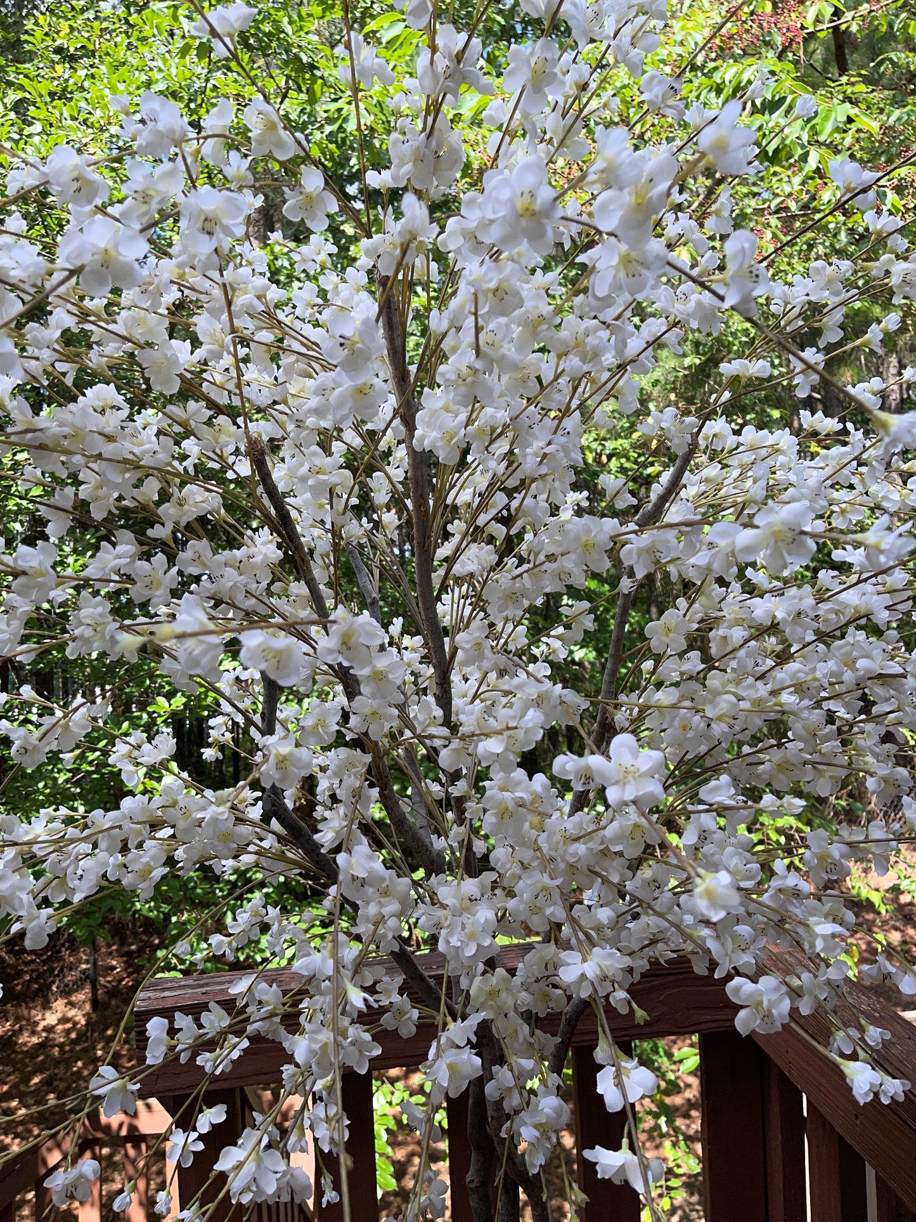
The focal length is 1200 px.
need width of the wooden plank seen at (264, 1059)
A rough figure will do. 11 centimeters.
the white flower seen at (520, 207), width
A rough figure will do. 5 centimeters.
Length of the wooden plank seen at (264, 1059) (longest side)? A rough figure will do. 64 centimeters.
Could you estimate how far the white flower seen at (520, 207) is from the camera? A rough figure will do. 73 centimeters.
